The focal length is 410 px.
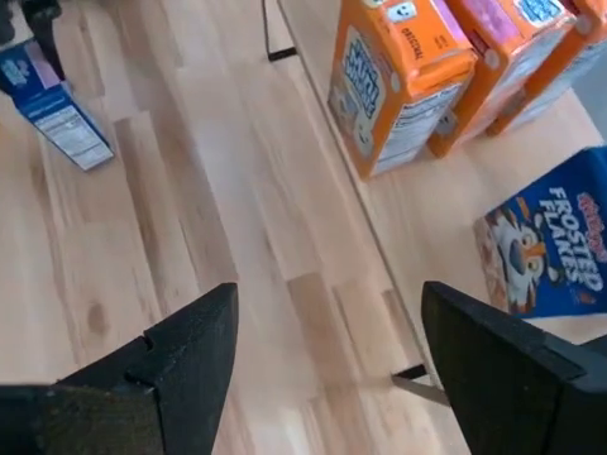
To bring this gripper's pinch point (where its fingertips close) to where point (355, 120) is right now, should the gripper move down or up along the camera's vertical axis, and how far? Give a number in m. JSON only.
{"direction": "up", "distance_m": 0.090}

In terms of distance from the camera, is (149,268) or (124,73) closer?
(149,268)

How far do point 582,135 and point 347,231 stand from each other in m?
0.23

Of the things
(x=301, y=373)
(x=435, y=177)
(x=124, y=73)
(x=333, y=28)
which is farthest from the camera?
(x=124, y=73)

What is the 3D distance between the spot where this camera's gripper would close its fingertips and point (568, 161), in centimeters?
15.7

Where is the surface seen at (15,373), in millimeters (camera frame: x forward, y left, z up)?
(403, 290, -147)

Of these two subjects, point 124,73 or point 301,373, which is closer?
point 301,373

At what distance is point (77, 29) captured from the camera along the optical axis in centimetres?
52.1

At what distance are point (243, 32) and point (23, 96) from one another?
0.28m

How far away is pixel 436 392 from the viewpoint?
0.915 ft

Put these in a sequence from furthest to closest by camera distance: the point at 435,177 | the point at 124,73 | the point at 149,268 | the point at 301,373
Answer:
the point at 124,73, the point at 149,268, the point at 301,373, the point at 435,177

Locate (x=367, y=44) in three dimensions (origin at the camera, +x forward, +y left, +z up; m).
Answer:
(0.219, -0.034, 0.098)

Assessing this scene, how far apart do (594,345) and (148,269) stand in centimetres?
39.1

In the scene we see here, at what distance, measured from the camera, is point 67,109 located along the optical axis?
0.38 metres

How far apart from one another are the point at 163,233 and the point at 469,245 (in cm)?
31.2

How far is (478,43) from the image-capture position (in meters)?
0.21

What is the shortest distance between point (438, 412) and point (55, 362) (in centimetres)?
38.6

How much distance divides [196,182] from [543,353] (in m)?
0.43

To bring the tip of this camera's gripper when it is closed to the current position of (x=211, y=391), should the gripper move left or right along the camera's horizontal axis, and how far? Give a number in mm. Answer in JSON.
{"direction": "left", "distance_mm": 27}

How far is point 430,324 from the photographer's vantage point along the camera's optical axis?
101mm

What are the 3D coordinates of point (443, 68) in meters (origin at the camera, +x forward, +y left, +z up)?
(0.198, -0.067, 0.076)

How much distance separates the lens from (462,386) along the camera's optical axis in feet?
0.28

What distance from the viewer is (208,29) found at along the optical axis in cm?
52.4

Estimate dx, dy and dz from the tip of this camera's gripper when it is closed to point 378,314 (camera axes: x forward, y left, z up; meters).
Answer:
(0.318, -0.069, -0.071)

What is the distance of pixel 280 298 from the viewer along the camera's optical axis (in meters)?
0.43

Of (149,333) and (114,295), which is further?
(114,295)

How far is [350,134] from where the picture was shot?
0.969 ft
